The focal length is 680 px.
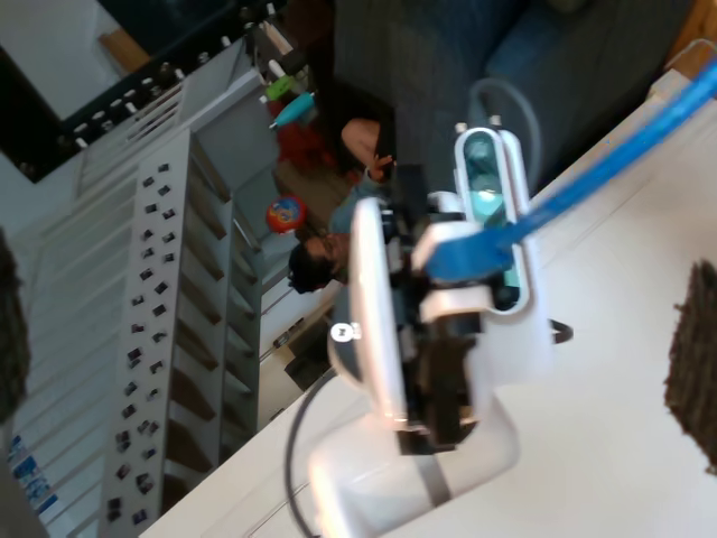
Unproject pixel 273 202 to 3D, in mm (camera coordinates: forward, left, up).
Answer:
(4151, 564, 391)

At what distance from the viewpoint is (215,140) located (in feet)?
13.799

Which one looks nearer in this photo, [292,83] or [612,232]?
[612,232]

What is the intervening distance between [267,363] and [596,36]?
3954 millimetres

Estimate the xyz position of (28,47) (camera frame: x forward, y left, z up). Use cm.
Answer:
(378.6, 186.4, 120.7)

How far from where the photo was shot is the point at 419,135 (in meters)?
1.330

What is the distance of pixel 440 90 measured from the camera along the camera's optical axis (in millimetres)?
1186

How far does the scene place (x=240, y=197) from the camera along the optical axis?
4.553 meters

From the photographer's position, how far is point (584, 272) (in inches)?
69.43

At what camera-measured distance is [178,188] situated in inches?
162.76

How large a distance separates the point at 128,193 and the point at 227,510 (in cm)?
308.8

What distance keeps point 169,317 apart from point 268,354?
1.397 m

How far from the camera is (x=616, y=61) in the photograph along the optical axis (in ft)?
5.059

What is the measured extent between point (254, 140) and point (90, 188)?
1.179 metres

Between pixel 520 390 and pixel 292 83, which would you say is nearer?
pixel 520 390

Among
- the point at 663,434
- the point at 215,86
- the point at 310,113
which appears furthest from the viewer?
the point at 215,86

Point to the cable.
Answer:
(602, 170)

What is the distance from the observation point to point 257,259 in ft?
17.207
